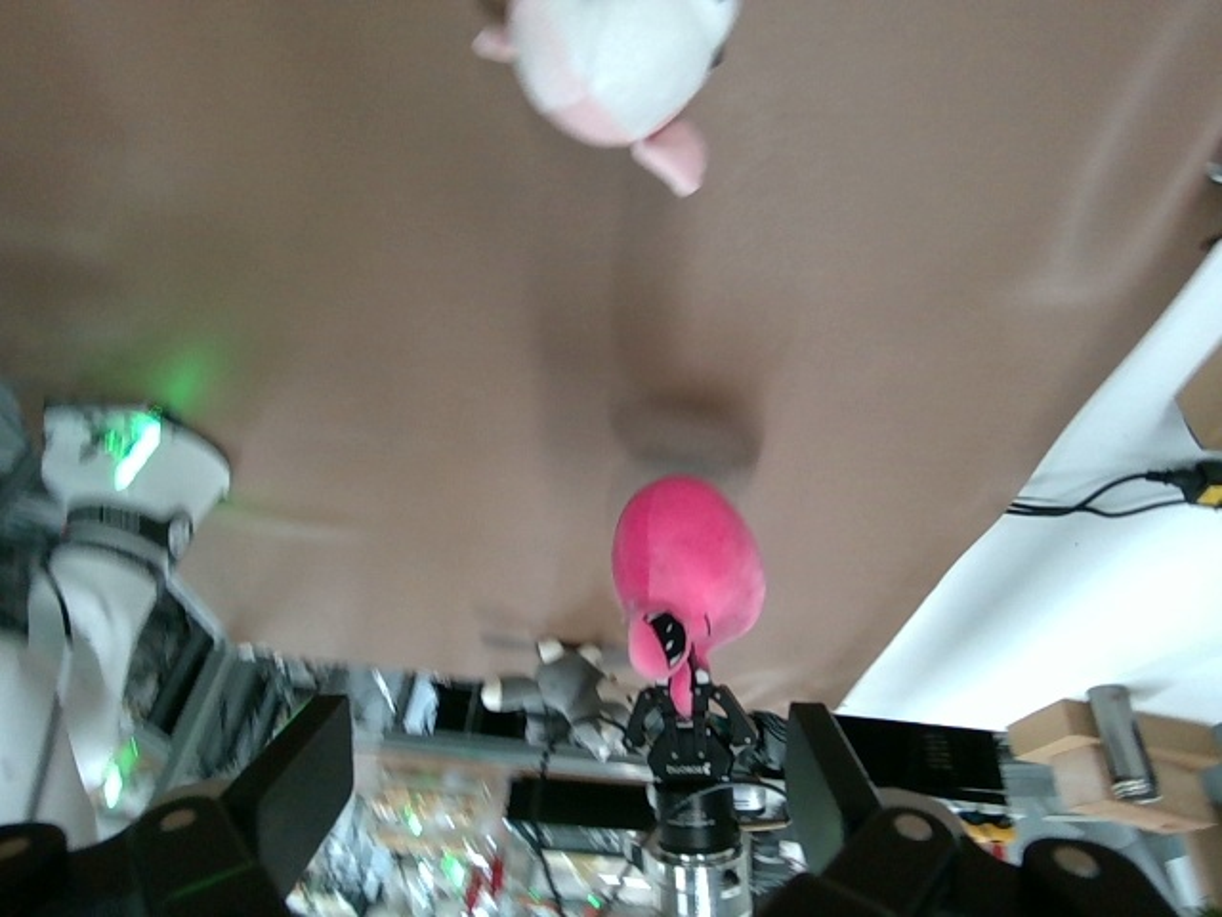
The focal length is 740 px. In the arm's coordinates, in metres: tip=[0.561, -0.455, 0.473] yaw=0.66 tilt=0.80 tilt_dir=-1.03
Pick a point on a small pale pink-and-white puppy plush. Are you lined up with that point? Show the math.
Small pale pink-and-white puppy plush: at (613, 71)
Where the gripper would land if it went straight down: (665, 87)
Gap right in the picture ≈ -0.025 m
Gap up in the picture ≈ 0.010 m
Picture right, in the arm's axes = (cos(yaw), sin(yaw)) = (cos(0.66), sin(0.66)) = (0.790, 0.613)
Picture up, in the arm's axes = (-sin(yaw), cos(yaw)) = (-0.613, 0.790)
Move = gap right × picture right + gap up × picture up = -0.025 × (0.790, 0.613) + 0.010 × (-0.613, 0.790) = (-0.026, -0.007) m
Goal = tip + move = (0.561, -0.455) + (-0.026, -0.007) = (0.535, -0.462) m
Length of the move = √((-0.026)² + (-0.007)²) = 0.027 m
Lined up (within 0.02 m)? 0.027 ≥ 0.02, so no
